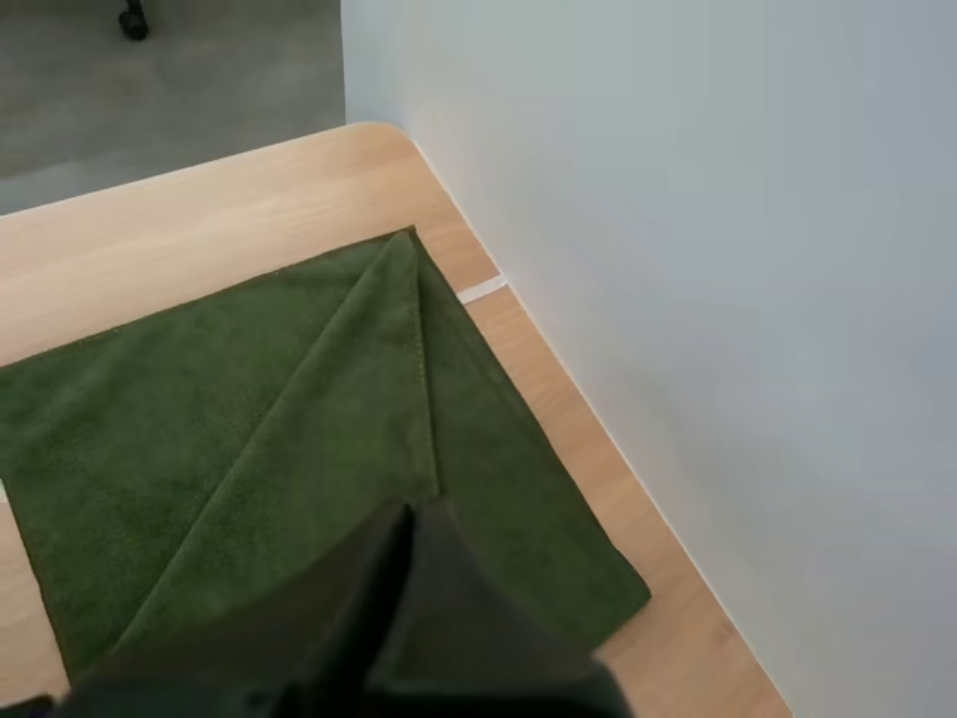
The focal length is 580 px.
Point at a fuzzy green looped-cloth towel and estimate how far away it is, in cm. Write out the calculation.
Position in the image: (190, 449)
Edges: (42, 593), (536, 423)
Size in pixels = √((536 − 42)² + (593 − 423)²) = 522 px
True size ≈ 34.8 cm
Distance from the camera = focal length × true size ÷ size in pixels = 580 × 34.8 ÷ 522 = 38.7 cm
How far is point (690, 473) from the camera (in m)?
0.409
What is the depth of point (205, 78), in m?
1.493
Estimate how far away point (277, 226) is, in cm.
50.2
